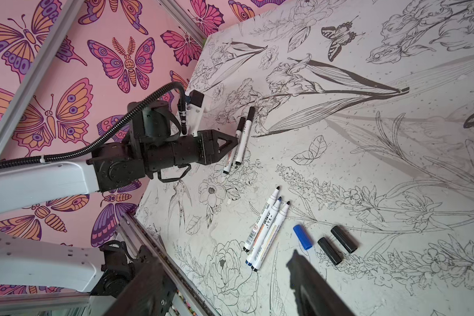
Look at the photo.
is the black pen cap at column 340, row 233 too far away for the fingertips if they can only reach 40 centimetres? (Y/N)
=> N
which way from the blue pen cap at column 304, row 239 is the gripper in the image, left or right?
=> left
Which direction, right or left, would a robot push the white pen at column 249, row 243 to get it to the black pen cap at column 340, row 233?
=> right
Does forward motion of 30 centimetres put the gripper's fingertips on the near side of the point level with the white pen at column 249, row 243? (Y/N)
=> N
